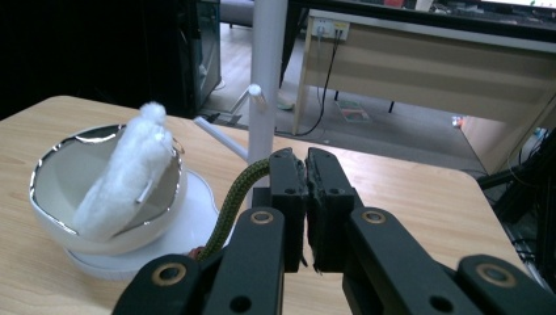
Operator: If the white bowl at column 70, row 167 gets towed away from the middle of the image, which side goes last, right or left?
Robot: right
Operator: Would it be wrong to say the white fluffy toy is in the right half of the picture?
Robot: yes
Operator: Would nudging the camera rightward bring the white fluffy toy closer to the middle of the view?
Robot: no
